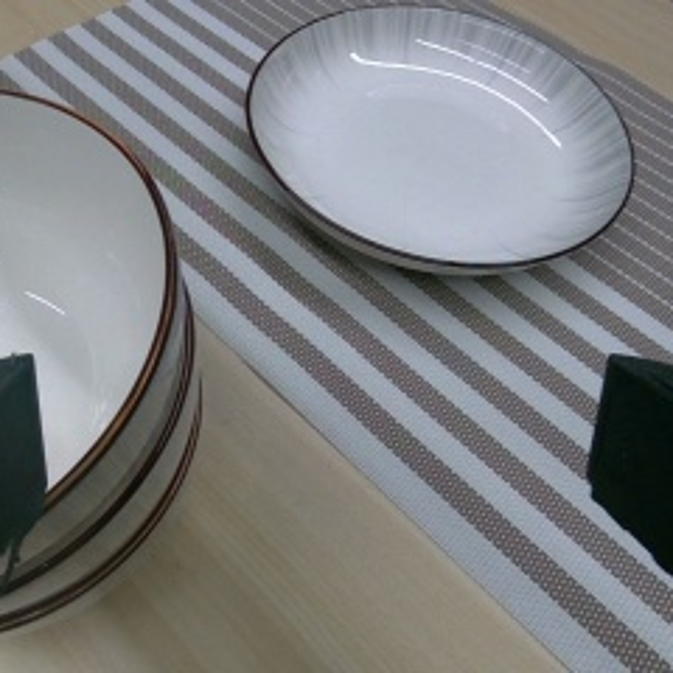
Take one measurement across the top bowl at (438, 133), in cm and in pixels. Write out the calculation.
Physical span ≈ 17.7 cm
Edges: (251, 126), (628, 155)
Apparent span = √((628 − 251)² + (155 − 126)²) = 378 px
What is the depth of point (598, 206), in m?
0.274
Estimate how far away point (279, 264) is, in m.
0.276
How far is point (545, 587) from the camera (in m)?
0.210
